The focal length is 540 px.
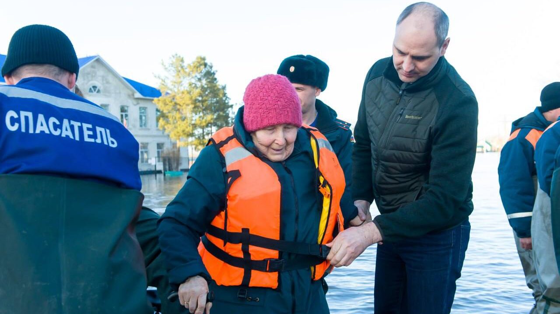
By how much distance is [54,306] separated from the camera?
1.84 metres

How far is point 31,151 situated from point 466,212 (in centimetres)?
244

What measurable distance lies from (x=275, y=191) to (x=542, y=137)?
2362 mm

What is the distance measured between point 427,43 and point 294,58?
1.67 m

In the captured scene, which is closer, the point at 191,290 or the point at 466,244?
the point at 191,290

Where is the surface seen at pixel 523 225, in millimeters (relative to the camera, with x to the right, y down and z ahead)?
(2166, 606, 4816)

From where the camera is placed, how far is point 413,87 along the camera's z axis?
126 inches

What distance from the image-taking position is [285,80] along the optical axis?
9.20 ft

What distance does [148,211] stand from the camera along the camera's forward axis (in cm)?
311

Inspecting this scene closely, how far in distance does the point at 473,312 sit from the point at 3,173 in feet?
17.0

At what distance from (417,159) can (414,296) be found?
83 cm

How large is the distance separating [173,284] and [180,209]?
337 millimetres

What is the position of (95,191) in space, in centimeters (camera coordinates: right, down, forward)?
(-69, 13, 201)

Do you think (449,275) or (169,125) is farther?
(169,125)

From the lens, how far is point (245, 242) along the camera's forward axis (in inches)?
98.7

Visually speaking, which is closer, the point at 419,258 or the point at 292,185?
the point at 292,185

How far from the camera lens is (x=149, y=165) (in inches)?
1805

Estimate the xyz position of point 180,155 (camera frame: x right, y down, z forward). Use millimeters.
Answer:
(-9175, -122, 50219)

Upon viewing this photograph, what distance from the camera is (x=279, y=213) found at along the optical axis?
2535 millimetres

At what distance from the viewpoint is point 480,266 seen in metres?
7.82

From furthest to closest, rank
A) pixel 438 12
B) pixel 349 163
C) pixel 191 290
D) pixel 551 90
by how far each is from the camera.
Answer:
pixel 551 90 > pixel 349 163 > pixel 438 12 > pixel 191 290

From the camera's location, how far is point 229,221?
254 centimetres

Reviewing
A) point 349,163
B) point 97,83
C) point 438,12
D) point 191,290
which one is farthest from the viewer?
point 97,83
